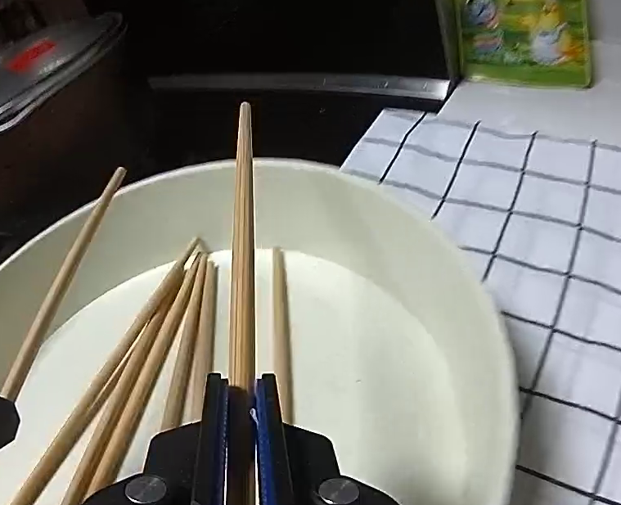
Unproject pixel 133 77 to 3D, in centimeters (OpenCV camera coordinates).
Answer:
(-12.3, -12.8, 33.0)

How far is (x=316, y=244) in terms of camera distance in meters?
0.273

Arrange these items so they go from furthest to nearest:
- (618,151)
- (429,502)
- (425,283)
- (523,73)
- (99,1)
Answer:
(99,1), (523,73), (618,151), (425,283), (429,502)

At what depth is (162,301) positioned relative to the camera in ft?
0.892

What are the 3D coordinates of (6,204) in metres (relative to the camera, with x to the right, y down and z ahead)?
(-0.207, -0.036, 0.300)

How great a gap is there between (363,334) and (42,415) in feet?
0.593

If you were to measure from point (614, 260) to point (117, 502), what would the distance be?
28.2 cm

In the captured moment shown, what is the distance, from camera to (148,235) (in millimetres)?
293

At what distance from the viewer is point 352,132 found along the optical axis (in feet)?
1.395

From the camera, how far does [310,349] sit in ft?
0.779

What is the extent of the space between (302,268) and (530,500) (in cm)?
16.7

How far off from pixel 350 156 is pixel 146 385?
8.75 inches

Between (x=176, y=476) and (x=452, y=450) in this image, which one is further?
(x=452, y=450)

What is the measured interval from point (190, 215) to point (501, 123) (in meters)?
0.253

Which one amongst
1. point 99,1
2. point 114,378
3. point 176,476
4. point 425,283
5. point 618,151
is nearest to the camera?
point 176,476

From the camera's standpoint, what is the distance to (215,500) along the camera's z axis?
0.254 ft

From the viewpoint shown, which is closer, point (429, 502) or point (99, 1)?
point (429, 502)

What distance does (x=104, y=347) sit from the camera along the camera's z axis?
0.268m

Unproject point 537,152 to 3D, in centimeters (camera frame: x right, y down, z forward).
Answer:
(16.1, -7.0, 32.4)

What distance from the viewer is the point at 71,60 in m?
0.275

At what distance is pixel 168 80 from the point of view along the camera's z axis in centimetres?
62.4

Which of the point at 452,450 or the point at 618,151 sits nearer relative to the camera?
the point at 452,450

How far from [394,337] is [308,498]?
6.09 inches
